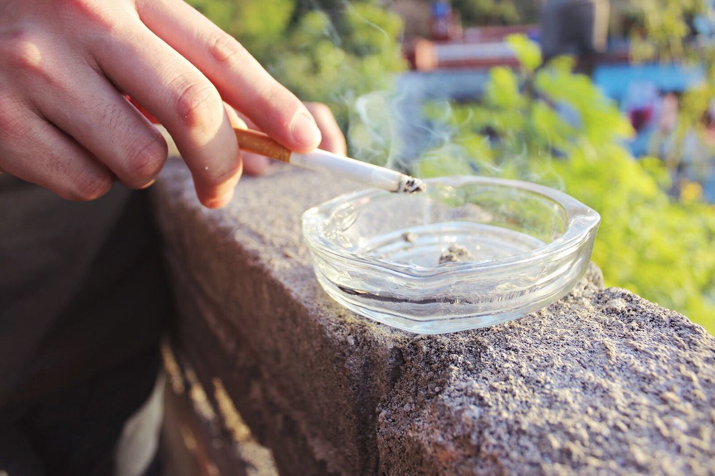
The distance between the lens and the white cigarette paper near (357, 172) is 10.2 inches.
The distance between the lens and the ashtray rim near (558, 246) is 8.4 inches.
The distance between the lens and the glass ashtray near (451, 251) is 9.9 inches.
The white cigarette paper near (357, 172) is approximately 0.3 inches in width.
Based on the photo, the length of the ashtray rim near (558, 246) is estimated at 4.1 inches.
Going by longest dimension, the larger of the white cigarette paper near (357, 172) and the glass ashtray near (451, 251) is the glass ashtray.
